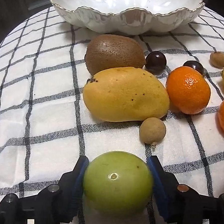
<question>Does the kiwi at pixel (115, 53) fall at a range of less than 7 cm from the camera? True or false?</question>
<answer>False</answer>
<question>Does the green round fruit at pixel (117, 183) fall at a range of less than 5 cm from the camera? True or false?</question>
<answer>False</answer>
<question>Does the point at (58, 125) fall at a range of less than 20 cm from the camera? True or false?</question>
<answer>True</answer>
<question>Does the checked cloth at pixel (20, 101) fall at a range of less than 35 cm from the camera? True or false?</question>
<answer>True</answer>
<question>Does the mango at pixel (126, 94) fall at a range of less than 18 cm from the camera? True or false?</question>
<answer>True</answer>
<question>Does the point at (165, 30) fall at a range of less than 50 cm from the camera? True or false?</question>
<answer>True</answer>
